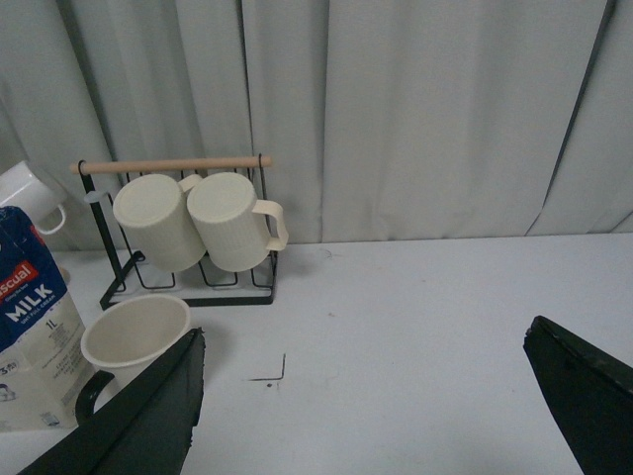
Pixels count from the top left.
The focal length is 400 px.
For this image, determine the depth of the cup at (134, 335). I need it in m. 0.393
What's the camera depth reading for the milk at (35, 328), in m? 0.309
Determine the additional camera distance of the point at (571, 177) over the point at (322, 435). I need it in m. 0.210
Estimate the camera's range to the point at (336, 93). I need it in m. 0.486
